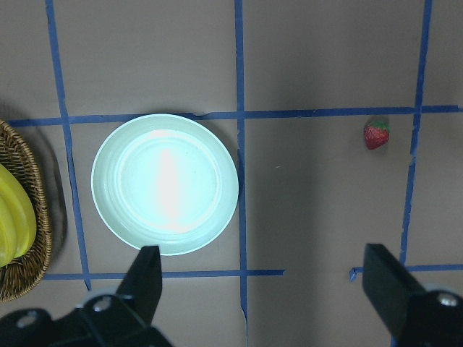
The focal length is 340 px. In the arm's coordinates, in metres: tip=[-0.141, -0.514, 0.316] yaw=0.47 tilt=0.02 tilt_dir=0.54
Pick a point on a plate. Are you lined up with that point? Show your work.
Plate: at (164, 178)
Going straight down, the gripper lands at: (246, 154)
Offset right in the image: about -0.114 m
Offset up in the image: about -0.032 m
Image right, in the arm's axes = (cos(yaw), sin(yaw)) = (cos(0.47), sin(0.47)) = (0.892, 0.453)
Image up, in the arm's axes = (-sin(yaw), cos(yaw)) = (-0.453, 0.892)
Move = offset right * image right + offset up * image up = -0.114 * (0.892, 0.453) + (-0.032) * (-0.453, 0.892) = (-0.087, -0.080) m
Goal = tip + move = (-0.141, -0.514) + (-0.087, -0.080) = (-0.228, -0.594) m
Length of the move = sqrt((-0.087)^2 + (-0.080)^2) = 0.118 m
Lined up (within 0.02 m)? 0.118 >= 0.02, so no
